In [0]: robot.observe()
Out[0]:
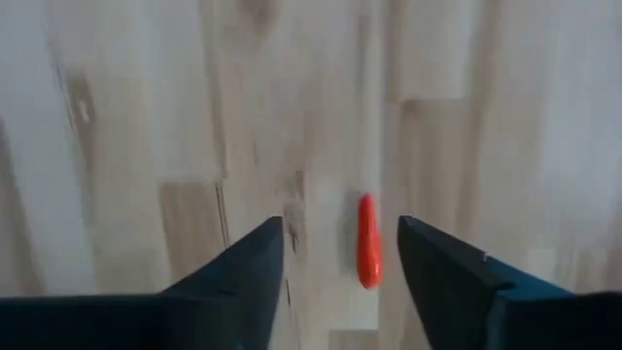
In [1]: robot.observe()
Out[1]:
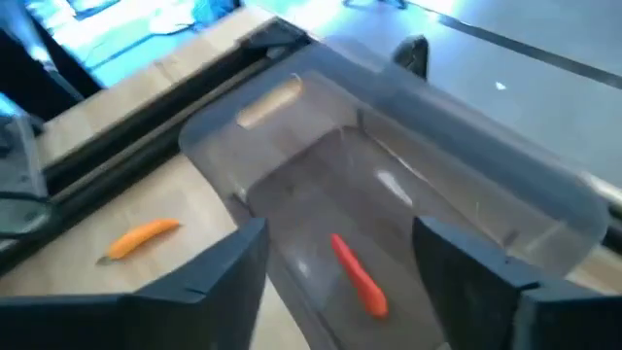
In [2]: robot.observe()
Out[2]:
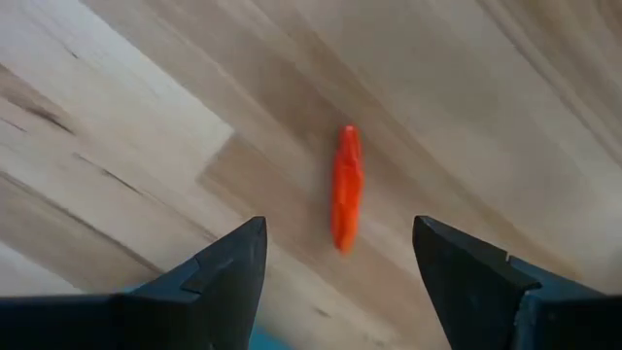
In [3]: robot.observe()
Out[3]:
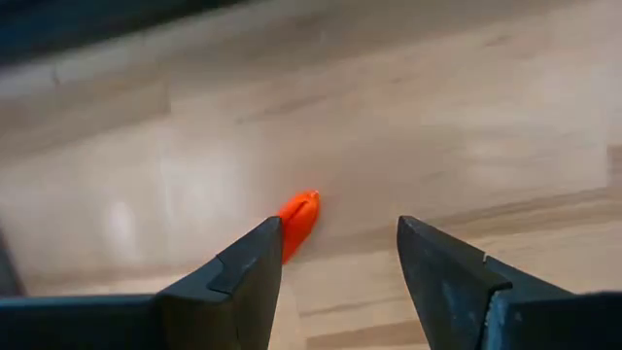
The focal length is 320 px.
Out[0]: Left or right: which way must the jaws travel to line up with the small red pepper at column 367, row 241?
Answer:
Right.
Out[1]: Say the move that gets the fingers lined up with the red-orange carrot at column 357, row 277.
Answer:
Right 16 mm, down 79 mm.
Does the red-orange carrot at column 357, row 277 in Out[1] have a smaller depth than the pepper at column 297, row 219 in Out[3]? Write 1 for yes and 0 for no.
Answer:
0
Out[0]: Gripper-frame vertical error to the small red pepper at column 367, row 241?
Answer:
Down 46 mm.
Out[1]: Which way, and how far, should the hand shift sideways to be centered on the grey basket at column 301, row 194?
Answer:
Left 23 mm.
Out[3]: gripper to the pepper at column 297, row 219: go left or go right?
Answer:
Left.
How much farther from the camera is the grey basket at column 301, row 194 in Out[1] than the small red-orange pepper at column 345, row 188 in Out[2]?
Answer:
121 mm.
